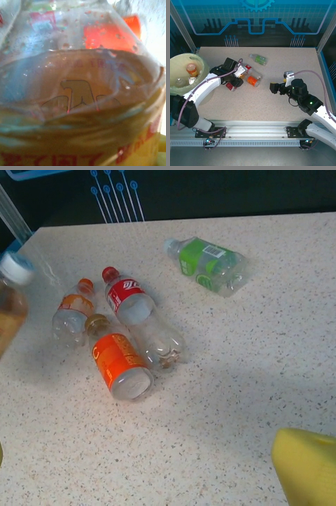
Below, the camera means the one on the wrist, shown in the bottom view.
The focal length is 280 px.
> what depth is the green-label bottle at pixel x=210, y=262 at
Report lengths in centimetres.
Approx. 41.0 cm.
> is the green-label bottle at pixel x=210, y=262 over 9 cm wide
No.
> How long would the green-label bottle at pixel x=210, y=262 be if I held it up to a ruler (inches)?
Approx. 6.3 in.
